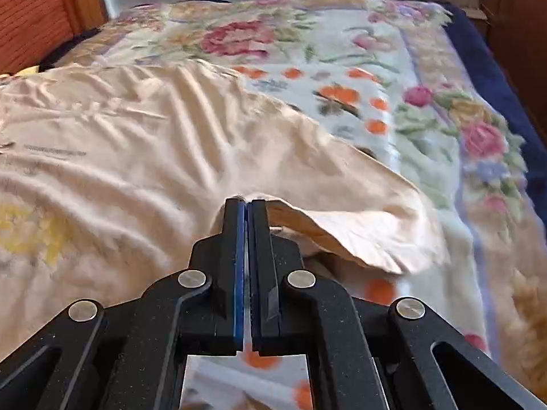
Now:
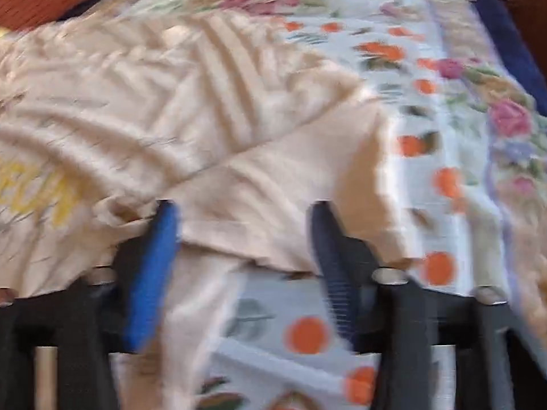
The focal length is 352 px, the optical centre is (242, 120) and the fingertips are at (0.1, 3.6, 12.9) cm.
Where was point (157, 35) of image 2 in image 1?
[131, 87]
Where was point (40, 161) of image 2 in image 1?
[30, 206]
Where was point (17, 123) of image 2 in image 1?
[7, 170]
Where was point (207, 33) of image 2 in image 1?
[176, 84]
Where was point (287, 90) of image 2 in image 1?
[248, 138]
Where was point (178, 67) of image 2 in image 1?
[150, 118]
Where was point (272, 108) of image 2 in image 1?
[235, 155]
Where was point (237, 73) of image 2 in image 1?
[203, 123]
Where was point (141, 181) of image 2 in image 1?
[122, 224]
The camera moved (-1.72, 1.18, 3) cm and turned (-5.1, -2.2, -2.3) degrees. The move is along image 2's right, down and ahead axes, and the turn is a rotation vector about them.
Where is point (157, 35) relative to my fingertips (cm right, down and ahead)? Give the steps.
Match in image 1: (131, 87)
Lens distortion: too large to triangulate
Depth ≈ 34.6 cm
Right of the camera ≈ -8.8 cm
Down from the camera ≈ -8.7 cm
Offset = (right, down, depth) − fingertips = (-8.8, -8.7, 34.6) − (0.1, 3.6, 12.9) = (-8.9, -12.3, 21.7) cm
Would the fingertips close on that exact spot? no
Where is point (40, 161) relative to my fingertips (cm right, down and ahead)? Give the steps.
Match in image 1: (30, 206)
Lens distortion: too large to triangulate
Depth ≈ 23.5 cm
Right of the camera ≈ -15.4 cm
Down from the camera ≈ 3.1 cm
Offset = (right, down, depth) − fingertips = (-15.4, 3.1, 23.5) − (0.1, 3.6, 12.9) = (-15.5, -0.5, 10.6) cm
Would the fingertips close on that exact spot? no
